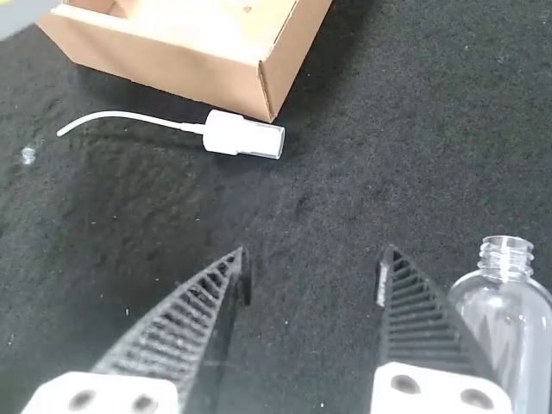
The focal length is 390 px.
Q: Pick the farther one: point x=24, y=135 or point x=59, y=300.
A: point x=24, y=135
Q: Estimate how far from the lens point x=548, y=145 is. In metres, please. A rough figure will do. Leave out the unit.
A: 0.20
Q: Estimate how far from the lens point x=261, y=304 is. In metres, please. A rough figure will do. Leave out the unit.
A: 0.19
